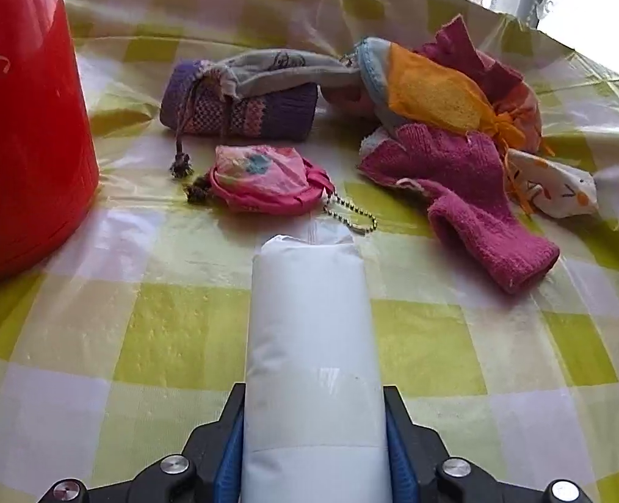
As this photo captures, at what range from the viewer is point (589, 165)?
30.1cm

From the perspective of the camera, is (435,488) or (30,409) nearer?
(435,488)

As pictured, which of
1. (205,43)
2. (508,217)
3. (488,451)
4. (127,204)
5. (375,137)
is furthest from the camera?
(205,43)

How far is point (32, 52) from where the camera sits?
0.407 ft

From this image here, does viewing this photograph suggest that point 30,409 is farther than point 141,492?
Yes

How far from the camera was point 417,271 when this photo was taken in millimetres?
211

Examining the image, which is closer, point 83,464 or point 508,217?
point 83,464

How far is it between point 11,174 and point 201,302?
12.0cm

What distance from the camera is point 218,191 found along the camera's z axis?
0.216 m

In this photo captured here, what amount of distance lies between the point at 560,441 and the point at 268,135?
0.947 ft

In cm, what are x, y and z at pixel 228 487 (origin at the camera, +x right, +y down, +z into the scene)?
(-2.0, 5.5, 7.4)

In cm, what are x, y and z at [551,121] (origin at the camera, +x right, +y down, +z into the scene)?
(26.6, -15.3, 34.0)

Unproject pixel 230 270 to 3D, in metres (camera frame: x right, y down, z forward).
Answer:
(-0.040, 0.010, 0.190)

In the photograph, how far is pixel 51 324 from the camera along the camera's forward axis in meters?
0.149

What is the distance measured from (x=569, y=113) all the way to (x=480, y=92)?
0.477 ft

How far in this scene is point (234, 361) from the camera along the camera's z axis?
0.153 m

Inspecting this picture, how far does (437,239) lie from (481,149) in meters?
0.093

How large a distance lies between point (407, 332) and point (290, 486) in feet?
0.373

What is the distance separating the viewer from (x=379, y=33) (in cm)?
39.2

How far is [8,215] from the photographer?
0.147 m

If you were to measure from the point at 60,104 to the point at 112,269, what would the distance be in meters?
0.095

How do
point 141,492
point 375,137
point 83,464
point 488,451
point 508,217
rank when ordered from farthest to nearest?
1. point 375,137
2. point 508,217
3. point 488,451
4. point 83,464
5. point 141,492

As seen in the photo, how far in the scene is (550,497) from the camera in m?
0.057
